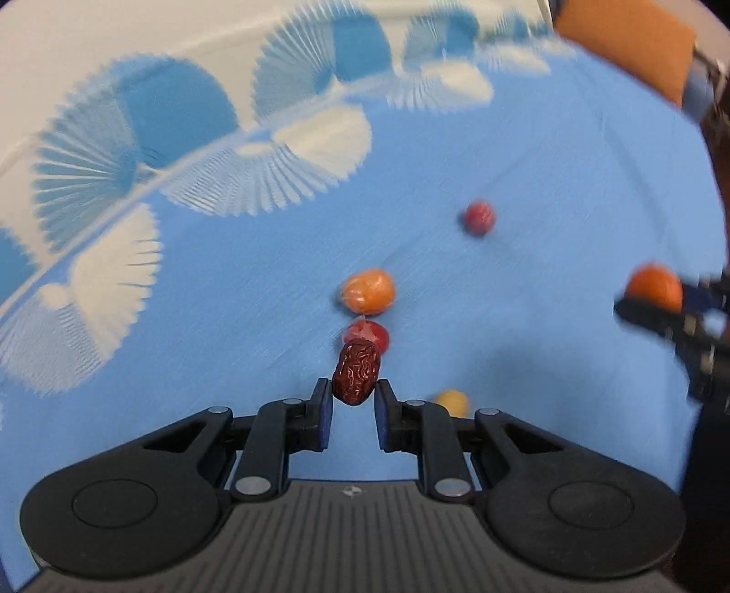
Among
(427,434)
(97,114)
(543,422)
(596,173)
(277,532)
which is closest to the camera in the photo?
(277,532)

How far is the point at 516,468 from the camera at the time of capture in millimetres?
62

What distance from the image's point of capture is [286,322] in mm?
275

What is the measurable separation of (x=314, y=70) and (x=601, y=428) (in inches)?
21.37

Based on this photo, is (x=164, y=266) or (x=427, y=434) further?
(x=164, y=266)

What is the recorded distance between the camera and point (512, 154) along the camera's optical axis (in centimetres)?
38.1

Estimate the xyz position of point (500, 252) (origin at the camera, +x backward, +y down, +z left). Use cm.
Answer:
(-30.2, -5.1, -13.9)

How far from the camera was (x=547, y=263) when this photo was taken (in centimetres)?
29.4

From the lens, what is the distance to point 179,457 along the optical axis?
65mm

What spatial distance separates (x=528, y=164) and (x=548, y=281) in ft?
0.613

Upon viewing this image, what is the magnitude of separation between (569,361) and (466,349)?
94mm

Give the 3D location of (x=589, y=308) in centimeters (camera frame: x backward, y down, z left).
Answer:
(-26.5, 0.2, -22.1)

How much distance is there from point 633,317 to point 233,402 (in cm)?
26.9

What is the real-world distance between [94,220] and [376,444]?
1.247ft

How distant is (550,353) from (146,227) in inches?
16.97

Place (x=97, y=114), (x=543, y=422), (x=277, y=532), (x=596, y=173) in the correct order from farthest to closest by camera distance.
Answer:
(x=596, y=173) > (x=97, y=114) > (x=543, y=422) > (x=277, y=532)

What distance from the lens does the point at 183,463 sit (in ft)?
0.206

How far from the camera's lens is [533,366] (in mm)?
244

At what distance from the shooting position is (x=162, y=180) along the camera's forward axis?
1.127 ft

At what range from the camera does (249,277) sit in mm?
299

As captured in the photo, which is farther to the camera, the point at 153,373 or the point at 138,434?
the point at 153,373

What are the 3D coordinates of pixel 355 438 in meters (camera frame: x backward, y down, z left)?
(-0.226, 0.093, 0.000)

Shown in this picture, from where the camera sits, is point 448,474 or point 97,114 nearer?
point 448,474
